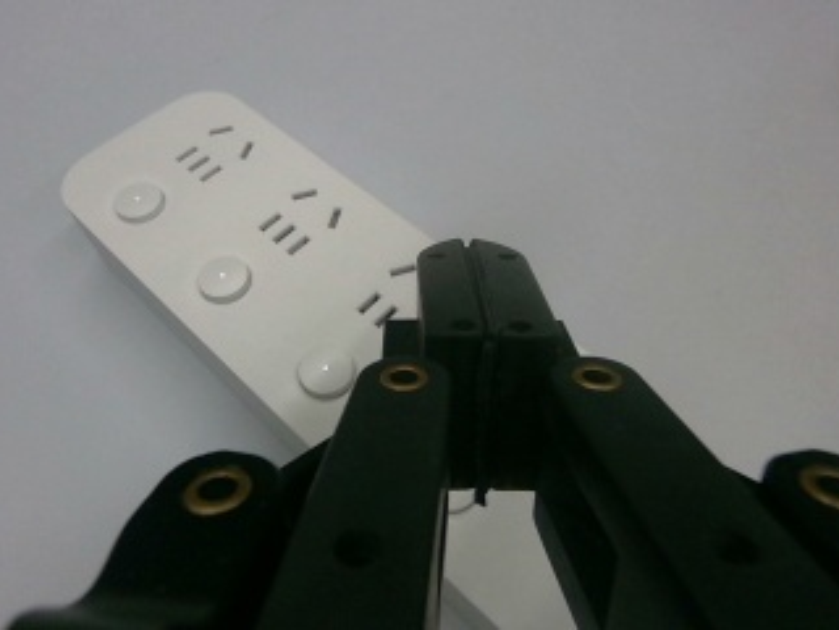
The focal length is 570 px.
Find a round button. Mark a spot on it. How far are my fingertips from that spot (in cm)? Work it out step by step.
Where the fingertips would meet: at (478, 325), depth ≈ 11.2 cm
Round button: at (224, 274), depth ≈ 16.0 cm
Ahead = object depth - fingertip depth = 16.0 - 11.2 = 4.8 cm
Right of the fingertips ≈ -6.7 cm
Down from the fingertips ≈ -1.4 cm
Distance = √(ahead² + right² + down²) = √(4.8² + (-6.7)² + (-1.4)²) = 8.4 cm
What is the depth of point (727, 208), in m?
0.218
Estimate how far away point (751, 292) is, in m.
0.199
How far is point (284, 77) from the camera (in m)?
0.256
